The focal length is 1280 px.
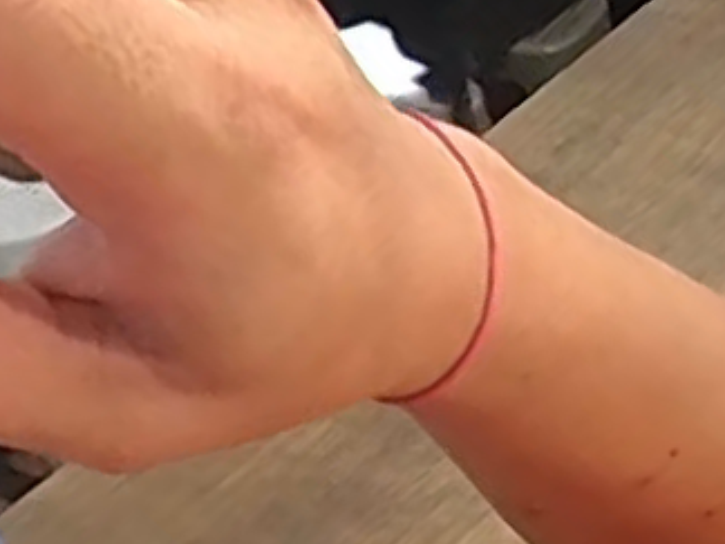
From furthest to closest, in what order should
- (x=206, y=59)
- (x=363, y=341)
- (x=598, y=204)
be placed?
(x=598, y=204) → (x=363, y=341) → (x=206, y=59)

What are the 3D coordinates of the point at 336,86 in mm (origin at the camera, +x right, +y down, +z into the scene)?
(-4, -27, 188)

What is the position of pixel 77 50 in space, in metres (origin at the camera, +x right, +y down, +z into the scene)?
(-0.031, -0.024, 0.146)

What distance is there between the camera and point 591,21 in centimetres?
209.0

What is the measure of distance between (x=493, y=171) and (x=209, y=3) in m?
0.099

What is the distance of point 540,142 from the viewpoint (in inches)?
26.83

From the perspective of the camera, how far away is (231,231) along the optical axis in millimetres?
168

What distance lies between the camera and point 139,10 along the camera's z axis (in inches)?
6.09

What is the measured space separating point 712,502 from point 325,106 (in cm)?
18.0

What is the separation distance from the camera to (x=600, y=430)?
0.920ft

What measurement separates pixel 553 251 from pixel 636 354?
3.3 centimetres

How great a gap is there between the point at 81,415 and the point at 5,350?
0.048ft

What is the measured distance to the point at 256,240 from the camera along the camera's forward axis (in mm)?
171

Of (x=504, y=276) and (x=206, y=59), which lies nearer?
(x=206, y=59)

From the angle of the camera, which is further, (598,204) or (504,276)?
(598,204)

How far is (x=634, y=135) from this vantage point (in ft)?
2.168

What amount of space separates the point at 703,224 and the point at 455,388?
38.2 cm

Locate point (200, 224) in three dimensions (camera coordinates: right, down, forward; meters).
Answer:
(-0.020, -0.006, 0.165)

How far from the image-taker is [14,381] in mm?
178

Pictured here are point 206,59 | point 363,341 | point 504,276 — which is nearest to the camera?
point 206,59

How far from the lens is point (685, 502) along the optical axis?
311 mm

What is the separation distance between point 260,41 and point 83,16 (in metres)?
0.031
